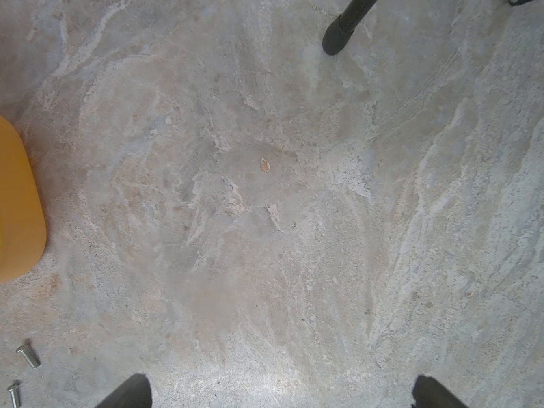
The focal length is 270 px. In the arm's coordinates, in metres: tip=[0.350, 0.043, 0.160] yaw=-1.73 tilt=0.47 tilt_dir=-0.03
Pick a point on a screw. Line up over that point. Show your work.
Screw: pixel (26, 350)
Where the gripper would land: (294, 294)
Gap right in the image ≈ -0.251 m
Gap up in the image ≈ -0.052 m
Image right, in the arm's axes = (cos(yaw), sin(yaw)) = (cos(-1.73), sin(-1.73)) = (-0.159, -0.987)
Image up, in the arm's axes = (-sin(yaw), cos(yaw)) = (0.987, -0.159)
Move = gap right × image right + gap up × image up = -0.251 × (-0.159, -0.987) + (-0.052) × (0.987, -0.159) = (-0.011, 0.256) m
New position = tip + move = (0.350, 0.043) + (-0.011, 0.256) = (0.339, 0.299) m
Distance to move = √((-0.011)² + 0.256²) = 0.256 m
Already lined up (within 0.02 m)? 0.256 ≥ 0.02, so no
